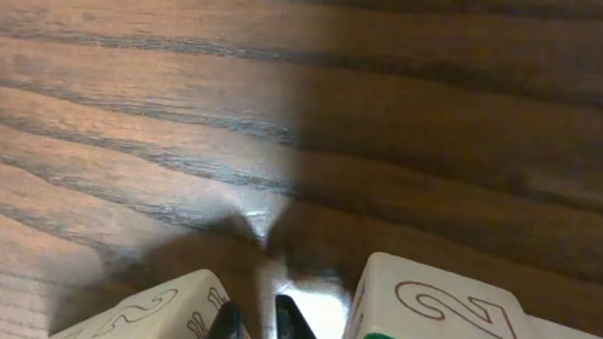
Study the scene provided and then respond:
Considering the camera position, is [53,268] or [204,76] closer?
[204,76]

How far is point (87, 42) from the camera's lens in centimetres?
10.1

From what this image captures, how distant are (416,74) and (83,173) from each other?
0.08 meters

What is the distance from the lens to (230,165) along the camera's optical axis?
0.337 ft

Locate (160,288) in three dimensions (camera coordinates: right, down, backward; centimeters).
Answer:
(-3.5, 2.9, -11.1)

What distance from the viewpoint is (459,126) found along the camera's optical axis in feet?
0.30

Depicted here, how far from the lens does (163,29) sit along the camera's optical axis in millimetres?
98

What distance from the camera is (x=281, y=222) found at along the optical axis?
10.4cm

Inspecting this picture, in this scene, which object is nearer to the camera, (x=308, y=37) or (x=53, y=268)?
(x=308, y=37)

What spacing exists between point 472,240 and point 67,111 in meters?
0.10

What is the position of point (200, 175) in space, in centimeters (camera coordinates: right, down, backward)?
(-2.3, 0.1, -10.5)

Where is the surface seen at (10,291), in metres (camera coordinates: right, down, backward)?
(-0.084, 0.035, -0.124)

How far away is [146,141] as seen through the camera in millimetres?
105

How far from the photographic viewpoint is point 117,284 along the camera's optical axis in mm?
116

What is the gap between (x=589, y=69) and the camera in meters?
0.09

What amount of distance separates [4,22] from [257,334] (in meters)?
0.10

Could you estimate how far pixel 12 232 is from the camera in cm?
11.9

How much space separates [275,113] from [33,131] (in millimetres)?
63

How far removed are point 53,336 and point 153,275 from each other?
35 millimetres

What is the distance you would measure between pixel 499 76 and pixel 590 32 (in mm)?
15

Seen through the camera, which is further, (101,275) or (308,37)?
(101,275)
